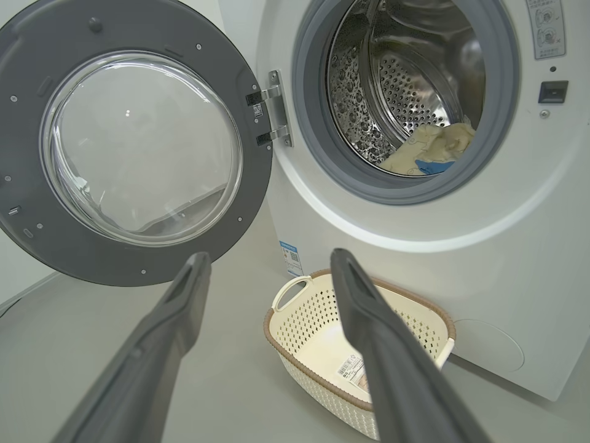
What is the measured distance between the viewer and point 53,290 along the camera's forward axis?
3.383 feet

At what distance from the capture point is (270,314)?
53.9cm

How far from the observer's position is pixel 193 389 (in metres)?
0.59

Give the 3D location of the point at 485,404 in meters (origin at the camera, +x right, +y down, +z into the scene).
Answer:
(0.297, 0.286, 0.486)

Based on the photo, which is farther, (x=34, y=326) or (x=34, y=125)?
(x=34, y=326)

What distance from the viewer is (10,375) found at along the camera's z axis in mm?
715

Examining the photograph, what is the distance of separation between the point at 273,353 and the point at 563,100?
596 millimetres

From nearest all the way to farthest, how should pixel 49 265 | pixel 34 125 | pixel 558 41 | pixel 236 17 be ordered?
1. pixel 558 41
2. pixel 34 125
3. pixel 49 265
4. pixel 236 17

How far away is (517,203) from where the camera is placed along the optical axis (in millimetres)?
359

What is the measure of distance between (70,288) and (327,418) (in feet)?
3.27

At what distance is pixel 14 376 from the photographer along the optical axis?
71.1 centimetres

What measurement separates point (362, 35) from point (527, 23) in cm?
41.8

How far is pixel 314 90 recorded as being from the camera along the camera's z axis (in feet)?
1.68

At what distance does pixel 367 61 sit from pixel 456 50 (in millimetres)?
169

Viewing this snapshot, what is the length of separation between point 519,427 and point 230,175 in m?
0.58

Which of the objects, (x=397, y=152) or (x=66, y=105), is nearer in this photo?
(x=66, y=105)

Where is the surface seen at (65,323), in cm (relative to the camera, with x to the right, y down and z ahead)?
(-69.7, 31.2, 85.7)

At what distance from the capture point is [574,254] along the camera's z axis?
33.2 centimetres

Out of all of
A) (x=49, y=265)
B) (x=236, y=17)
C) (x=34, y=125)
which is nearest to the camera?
(x=34, y=125)

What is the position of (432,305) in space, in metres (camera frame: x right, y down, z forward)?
(0.218, 0.134, 0.501)

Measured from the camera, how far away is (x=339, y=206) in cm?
57.3

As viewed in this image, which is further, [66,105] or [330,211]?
[330,211]

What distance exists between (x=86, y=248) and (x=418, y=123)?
0.66 metres
